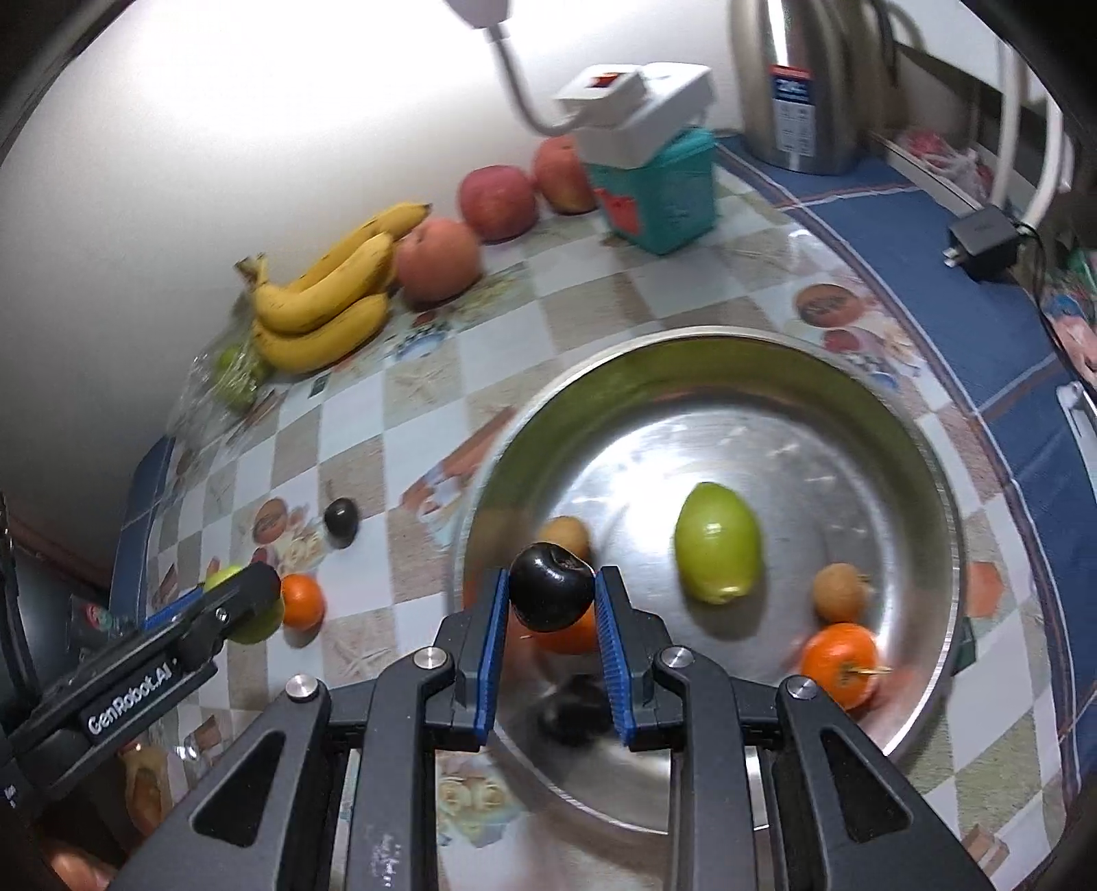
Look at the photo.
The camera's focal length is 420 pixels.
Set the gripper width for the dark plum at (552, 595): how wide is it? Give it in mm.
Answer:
26
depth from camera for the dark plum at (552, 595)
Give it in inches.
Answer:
4.6
